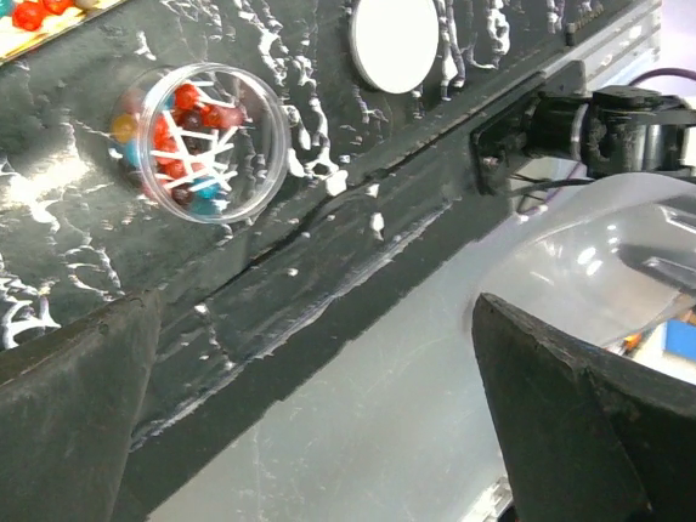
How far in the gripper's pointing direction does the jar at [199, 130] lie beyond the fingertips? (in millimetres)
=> approximately 166 millimetres
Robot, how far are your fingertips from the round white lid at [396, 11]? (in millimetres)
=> approximately 315 millimetres
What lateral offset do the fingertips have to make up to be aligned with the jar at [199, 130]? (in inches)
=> 2.7 inches to the left
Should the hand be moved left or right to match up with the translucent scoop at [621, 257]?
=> right
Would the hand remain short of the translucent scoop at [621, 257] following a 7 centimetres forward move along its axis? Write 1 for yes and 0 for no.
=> 0
